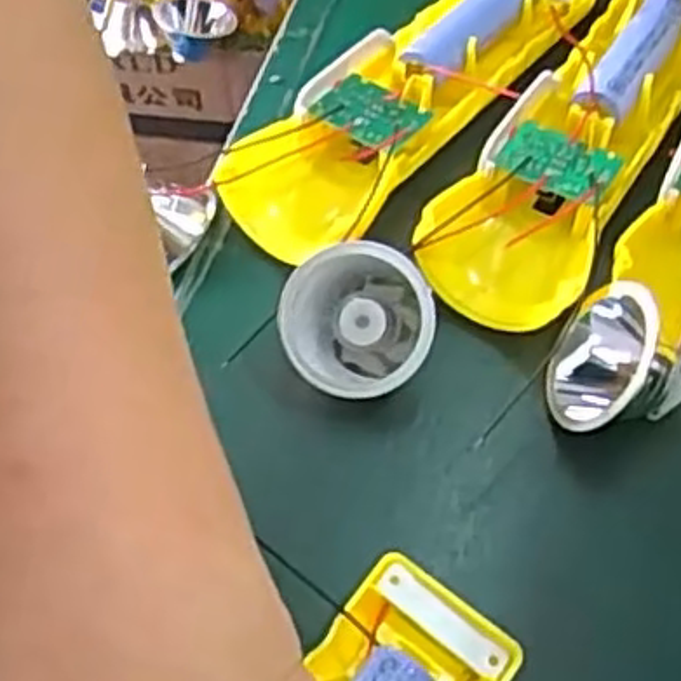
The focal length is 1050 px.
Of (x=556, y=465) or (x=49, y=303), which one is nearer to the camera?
(x=49, y=303)

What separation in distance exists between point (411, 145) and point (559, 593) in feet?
0.48

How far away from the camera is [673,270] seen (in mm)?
338

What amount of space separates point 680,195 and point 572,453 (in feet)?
0.29

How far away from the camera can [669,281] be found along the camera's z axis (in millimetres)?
339

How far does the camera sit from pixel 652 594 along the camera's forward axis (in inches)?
11.31

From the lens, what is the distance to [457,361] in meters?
0.32

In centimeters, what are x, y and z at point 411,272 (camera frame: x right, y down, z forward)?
(2.0, -1.9, 30.0)

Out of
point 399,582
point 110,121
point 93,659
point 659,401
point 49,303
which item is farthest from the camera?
point 659,401

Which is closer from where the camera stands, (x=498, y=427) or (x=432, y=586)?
(x=432, y=586)

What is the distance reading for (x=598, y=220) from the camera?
32.6 centimetres

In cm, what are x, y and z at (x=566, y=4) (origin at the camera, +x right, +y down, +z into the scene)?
(8.4, -12.4, 39.2)

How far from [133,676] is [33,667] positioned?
0.02 meters

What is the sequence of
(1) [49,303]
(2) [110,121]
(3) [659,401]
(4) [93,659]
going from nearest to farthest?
(4) [93,659], (1) [49,303], (2) [110,121], (3) [659,401]

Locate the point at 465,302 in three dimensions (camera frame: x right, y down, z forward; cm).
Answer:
(3.9, -1.2, 32.7)

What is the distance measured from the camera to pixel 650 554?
29.3 centimetres

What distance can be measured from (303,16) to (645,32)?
129mm

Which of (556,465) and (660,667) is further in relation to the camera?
(556,465)

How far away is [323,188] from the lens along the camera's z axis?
35.4 centimetres

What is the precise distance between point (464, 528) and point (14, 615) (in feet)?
0.54

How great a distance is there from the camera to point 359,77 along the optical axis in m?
0.36

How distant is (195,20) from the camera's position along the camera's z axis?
583 millimetres

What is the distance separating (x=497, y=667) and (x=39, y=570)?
5.43 inches
